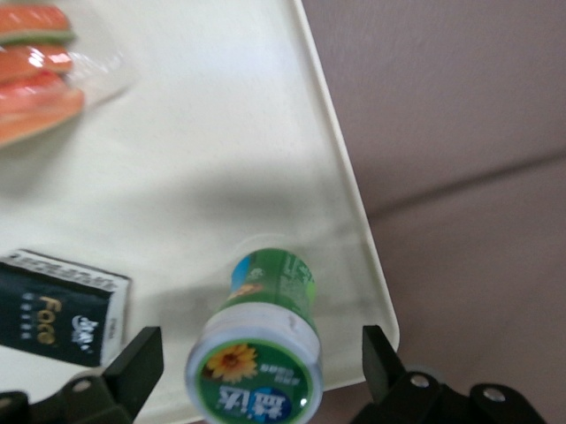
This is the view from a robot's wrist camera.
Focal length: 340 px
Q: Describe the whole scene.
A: A white tray with a raised rim rests beside a brownish-grey surface that has a dark seam running across it. On the tray are a green container with a flower on its lid, a dark packet with light lettering, and orange items in clear plastic. Two black gripper fingers show at the bottom of the view.
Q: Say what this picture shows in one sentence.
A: A gripper reaches over a white tray holding a green and white container, a dark packet and something orange in clear plastic.
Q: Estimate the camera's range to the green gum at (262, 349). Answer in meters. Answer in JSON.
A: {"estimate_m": 0.125}
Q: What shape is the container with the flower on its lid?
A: A cylinder with a round lid
